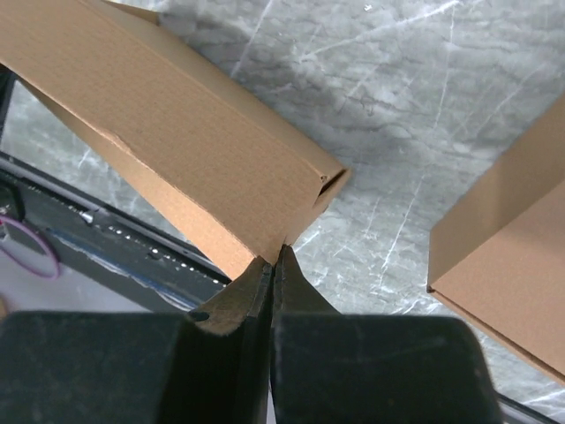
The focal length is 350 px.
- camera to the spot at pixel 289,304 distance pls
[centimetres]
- 8.4 cm.
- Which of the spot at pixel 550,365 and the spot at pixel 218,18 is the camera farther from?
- The spot at pixel 218,18.
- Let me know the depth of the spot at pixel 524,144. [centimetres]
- 19.1 cm.
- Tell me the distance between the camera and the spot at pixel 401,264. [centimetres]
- 27.7 cm.
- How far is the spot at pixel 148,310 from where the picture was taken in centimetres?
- 46.0 cm.
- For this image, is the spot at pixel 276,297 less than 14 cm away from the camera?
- Yes.
